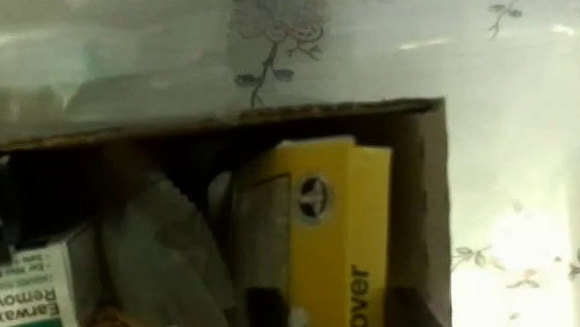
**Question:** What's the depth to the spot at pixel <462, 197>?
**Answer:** 11.1 inches or so.

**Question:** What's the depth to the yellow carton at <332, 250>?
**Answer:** 6.2 inches or so.

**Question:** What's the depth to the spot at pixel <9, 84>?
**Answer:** 5.9 inches or so.

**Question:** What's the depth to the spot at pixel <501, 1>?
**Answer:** 11.0 inches or so.

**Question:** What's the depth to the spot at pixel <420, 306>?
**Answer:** 6.2 inches or so.

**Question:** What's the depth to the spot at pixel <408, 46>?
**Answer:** 10.8 inches or so.

